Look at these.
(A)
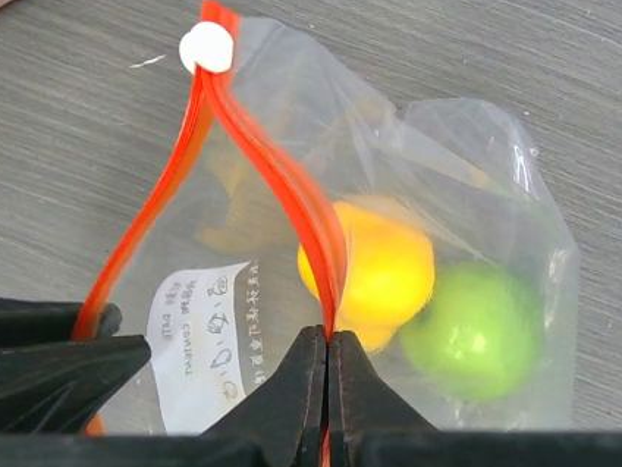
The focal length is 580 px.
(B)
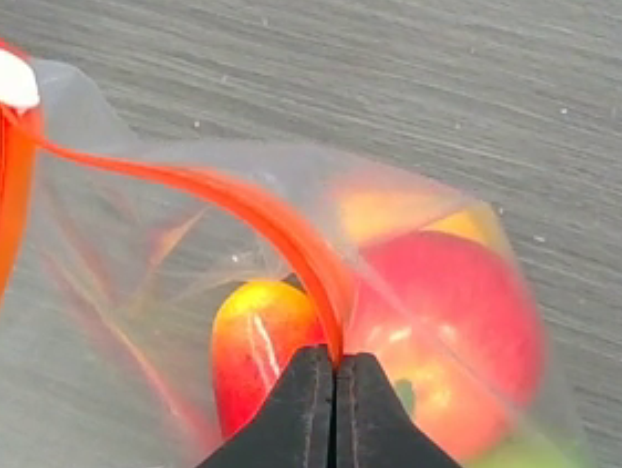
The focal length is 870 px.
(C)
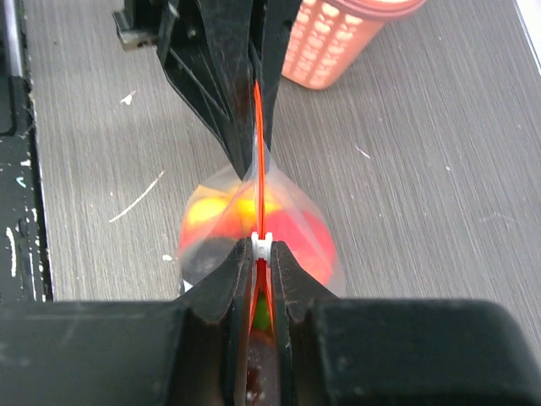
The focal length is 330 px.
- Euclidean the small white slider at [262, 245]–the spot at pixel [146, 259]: 25.1 centimeters
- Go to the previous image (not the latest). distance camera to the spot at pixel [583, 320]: 37.3 centimeters
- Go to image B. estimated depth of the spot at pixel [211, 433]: 37.5 centimeters
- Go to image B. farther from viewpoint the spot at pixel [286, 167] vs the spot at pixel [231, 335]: the spot at pixel [286, 167]
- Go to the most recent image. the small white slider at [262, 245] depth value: 14.1 centimeters
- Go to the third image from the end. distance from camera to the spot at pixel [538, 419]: 36.0 centimeters
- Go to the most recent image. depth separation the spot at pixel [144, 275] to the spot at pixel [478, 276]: 6.9 centimeters
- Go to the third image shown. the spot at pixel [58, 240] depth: 34.2 centimeters
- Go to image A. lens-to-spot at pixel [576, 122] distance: 37.9 centimeters
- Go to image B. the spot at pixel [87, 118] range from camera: 43.3 centimeters
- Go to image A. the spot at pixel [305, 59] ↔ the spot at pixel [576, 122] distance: 18.5 centimeters
